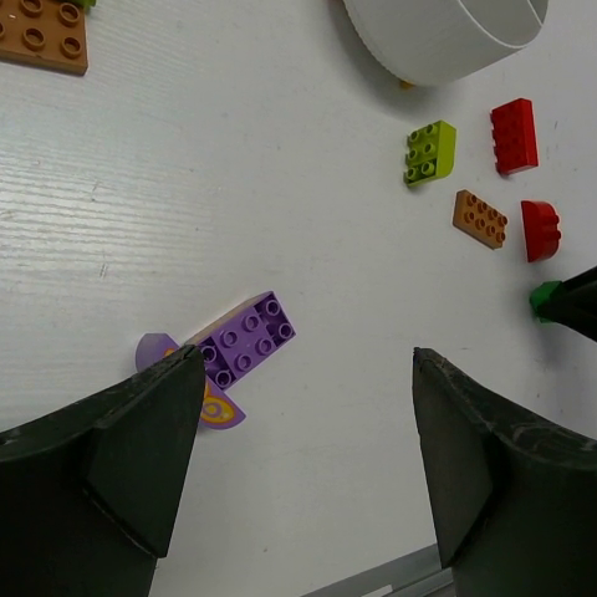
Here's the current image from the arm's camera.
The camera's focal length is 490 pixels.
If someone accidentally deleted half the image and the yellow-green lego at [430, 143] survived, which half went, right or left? Left.
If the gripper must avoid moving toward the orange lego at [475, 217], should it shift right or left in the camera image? Left.
